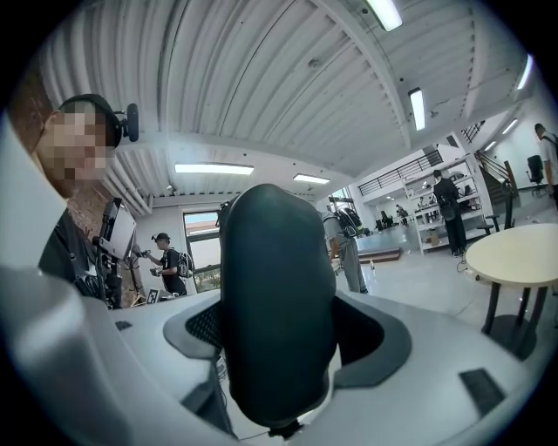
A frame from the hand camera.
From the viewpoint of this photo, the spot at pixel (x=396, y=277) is 6 ft away.
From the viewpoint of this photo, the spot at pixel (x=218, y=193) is 10 ft away.
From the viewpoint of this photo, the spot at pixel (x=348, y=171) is 12 ft away.
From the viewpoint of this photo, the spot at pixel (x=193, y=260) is 10 ft away.
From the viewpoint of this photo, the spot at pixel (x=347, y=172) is 12 ft away.
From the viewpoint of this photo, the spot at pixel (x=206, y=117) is 4 ft away.
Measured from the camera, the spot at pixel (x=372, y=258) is 11 ft away.
